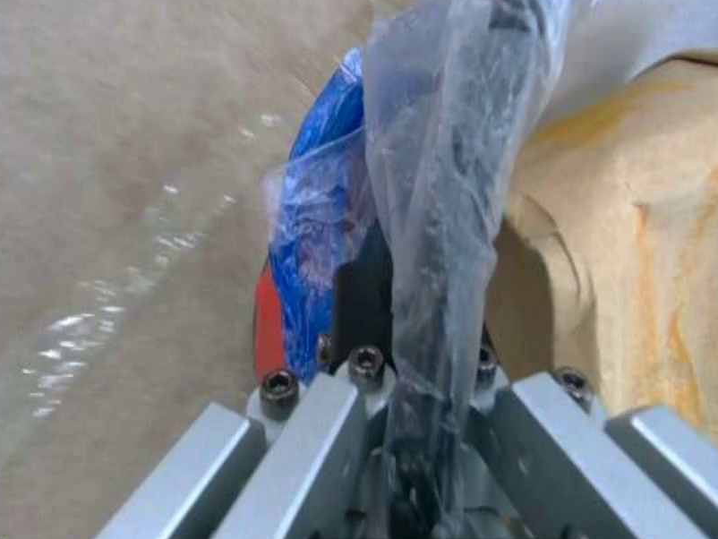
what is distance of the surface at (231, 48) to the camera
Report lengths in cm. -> 46.1 cm.
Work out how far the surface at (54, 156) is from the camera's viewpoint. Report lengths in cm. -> 34.3 cm.
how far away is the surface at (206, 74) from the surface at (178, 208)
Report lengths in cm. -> 12.3 cm.
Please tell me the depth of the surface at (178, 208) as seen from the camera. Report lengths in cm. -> 37.8 cm.
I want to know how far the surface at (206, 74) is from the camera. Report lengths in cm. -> 43.6 cm.
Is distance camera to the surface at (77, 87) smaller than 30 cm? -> No.
